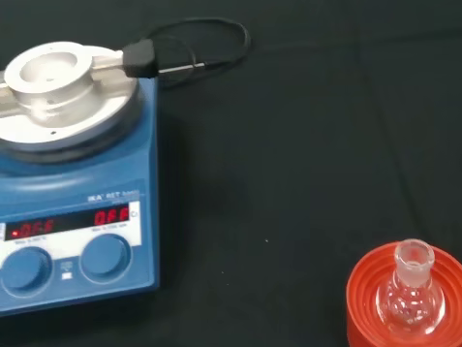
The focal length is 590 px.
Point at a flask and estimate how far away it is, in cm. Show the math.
Pixel: (413, 299)
Edge pixels: (375, 297), (437, 282)
Apparent span = √((437 - 375)² + (297 - 282)²) = 64 px
Physical span ≈ 4.6 cm
Distance = focal length · physical span / apparent span = 590 · 4.6 / 64 = 42.4 cm
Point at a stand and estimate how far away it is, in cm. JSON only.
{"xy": [456, 319], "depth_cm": 42.4}
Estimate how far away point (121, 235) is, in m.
0.49
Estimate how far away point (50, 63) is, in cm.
56.6
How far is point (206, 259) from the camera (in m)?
0.52
